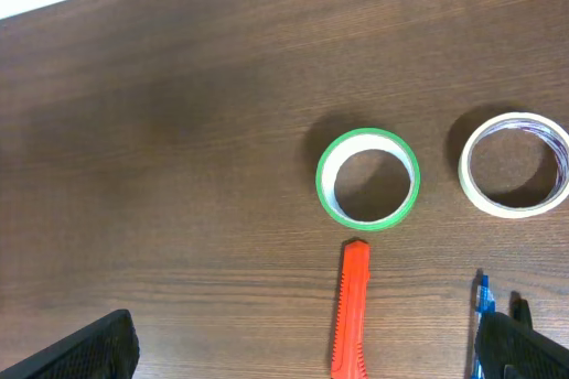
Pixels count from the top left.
To slip past the white tape roll at (x=532, y=122) without contact, should the gripper travel along the right or left part of the frame?
Left.
To set a cup at the far left of the pair in the image, next to which object should it go, the white tape roll at (x=532, y=122) or the green tape roll at (x=363, y=139)?
The green tape roll.
